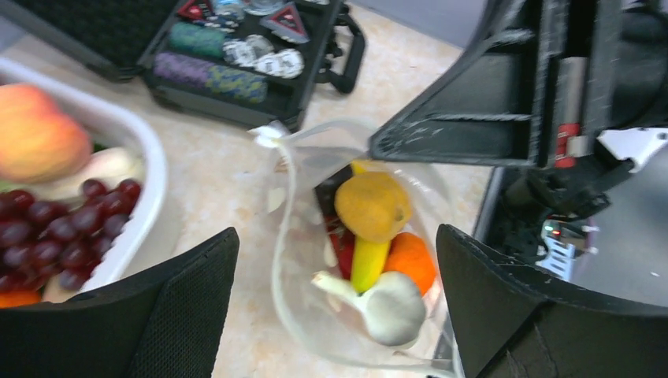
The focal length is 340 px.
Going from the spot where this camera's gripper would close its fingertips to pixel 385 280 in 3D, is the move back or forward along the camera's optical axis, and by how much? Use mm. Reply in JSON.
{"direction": "forward", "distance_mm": 142}

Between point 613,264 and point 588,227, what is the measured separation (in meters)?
0.055

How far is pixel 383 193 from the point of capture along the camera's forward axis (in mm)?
270

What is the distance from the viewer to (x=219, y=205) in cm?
42.6

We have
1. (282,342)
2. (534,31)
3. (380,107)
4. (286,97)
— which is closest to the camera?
(534,31)

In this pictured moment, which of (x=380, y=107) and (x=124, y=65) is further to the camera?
(x=380, y=107)

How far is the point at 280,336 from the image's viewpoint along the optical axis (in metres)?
0.374

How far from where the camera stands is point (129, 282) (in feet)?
0.289

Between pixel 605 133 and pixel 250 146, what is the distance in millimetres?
410

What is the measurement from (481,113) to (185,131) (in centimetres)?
40.8

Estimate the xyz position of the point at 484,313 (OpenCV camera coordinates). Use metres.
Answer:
(0.043, 0.037, 0.100)

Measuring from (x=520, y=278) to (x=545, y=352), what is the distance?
0.021 metres

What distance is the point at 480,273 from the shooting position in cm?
10.1

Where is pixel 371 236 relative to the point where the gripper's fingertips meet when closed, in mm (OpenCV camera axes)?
(25, 19, 123)

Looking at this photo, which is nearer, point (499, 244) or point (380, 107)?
point (499, 244)

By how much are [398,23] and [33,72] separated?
51.5 cm

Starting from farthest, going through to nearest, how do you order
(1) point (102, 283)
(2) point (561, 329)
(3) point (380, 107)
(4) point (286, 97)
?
(3) point (380, 107)
(4) point (286, 97)
(1) point (102, 283)
(2) point (561, 329)

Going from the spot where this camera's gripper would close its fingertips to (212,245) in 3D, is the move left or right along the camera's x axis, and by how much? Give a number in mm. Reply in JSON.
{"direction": "left", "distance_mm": 44}

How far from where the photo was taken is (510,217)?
0.448m

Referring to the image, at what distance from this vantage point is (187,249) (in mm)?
400

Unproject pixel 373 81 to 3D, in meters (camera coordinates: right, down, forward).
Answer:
(0.054, -0.169, 0.534)

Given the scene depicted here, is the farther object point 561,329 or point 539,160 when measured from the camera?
point 539,160

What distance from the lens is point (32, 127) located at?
0.255m

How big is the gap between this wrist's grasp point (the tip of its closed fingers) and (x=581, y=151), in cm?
11.7

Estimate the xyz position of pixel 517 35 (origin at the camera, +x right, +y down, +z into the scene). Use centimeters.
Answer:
(8.3, -7.2, 15.8)

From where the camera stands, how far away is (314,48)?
480 millimetres

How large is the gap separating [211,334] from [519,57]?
18.2 centimetres
